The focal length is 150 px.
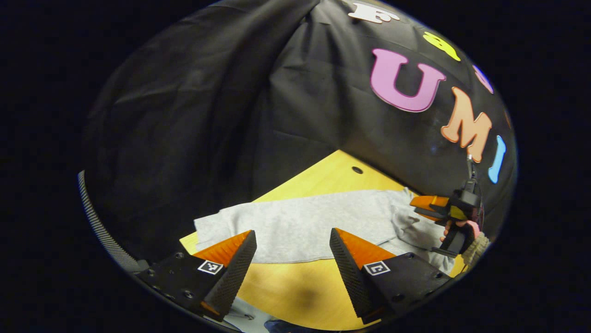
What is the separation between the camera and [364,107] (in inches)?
20.64

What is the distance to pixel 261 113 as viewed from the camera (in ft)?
2.051

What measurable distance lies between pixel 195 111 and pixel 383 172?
0.782 metres

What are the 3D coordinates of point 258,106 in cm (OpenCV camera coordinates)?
(-16.8, -32.8, 59.5)

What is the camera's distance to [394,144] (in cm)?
52.4

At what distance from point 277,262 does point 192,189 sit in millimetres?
431

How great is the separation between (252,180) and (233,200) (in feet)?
0.574

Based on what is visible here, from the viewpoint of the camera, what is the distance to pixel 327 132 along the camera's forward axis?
64.5 cm

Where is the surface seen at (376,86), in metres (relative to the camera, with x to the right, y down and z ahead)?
(0.331, -0.390, 0.450)

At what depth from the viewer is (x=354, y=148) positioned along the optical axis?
0.646m

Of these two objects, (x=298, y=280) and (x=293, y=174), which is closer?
(x=298, y=280)

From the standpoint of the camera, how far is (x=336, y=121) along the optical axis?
61.2 cm

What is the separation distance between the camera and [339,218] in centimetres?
31.2

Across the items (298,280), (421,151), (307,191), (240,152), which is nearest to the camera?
(298,280)

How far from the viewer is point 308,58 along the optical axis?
1.547ft

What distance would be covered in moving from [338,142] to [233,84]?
52.2cm

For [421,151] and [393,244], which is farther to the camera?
[421,151]

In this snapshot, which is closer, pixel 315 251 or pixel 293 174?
pixel 315 251

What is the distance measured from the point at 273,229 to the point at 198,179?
0.378m

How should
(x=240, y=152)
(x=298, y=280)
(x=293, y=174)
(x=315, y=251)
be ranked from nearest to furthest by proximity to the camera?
(x=298, y=280) < (x=315, y=251) < (x=240, y=152) < (x=293, y=174)

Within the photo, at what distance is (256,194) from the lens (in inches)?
36.22

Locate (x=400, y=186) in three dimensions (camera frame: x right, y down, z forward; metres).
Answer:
(0.468, 0.081, 0.541)

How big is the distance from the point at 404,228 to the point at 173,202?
707mm
